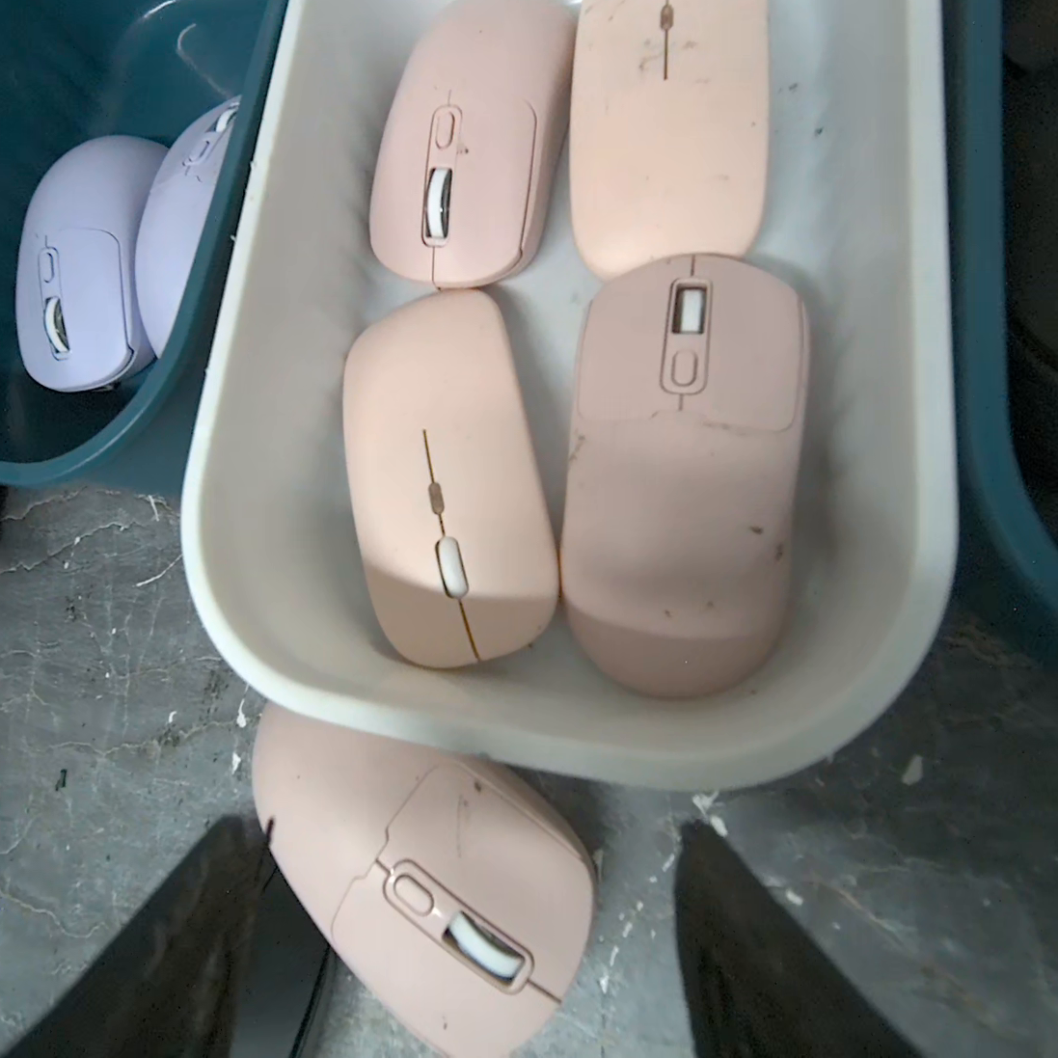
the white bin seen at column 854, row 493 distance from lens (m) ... 0.137
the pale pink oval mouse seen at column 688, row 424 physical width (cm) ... 5.2
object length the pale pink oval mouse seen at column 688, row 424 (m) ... 0.102
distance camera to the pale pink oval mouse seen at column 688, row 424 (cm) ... 15.4
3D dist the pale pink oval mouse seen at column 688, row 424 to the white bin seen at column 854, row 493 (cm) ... 3.7
